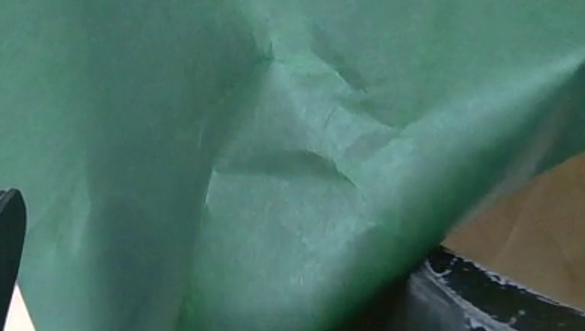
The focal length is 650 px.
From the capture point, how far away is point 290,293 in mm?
115

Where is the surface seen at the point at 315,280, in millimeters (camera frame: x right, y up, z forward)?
(3, -19, 113)

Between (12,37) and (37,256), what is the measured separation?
8.1 centimetres

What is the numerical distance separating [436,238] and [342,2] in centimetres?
5.4

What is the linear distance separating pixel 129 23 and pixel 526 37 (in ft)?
0.37

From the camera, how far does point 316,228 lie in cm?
11.5

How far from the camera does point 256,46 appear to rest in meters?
0.14

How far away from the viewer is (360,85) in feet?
0.41

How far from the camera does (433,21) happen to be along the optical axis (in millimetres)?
129

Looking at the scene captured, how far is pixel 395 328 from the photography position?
10.6cm

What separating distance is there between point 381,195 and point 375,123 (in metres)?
0.01

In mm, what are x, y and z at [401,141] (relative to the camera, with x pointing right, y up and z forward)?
(18, 4, 115)

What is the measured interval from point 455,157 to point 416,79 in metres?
0.02

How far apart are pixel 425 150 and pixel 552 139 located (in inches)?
0.96

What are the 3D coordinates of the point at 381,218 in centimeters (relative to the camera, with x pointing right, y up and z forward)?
(1.4, -0.8, 11.1)

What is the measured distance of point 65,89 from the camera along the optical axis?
209 mm

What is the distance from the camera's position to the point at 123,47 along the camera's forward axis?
0.19 metres

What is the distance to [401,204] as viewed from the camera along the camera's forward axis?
11.1cm
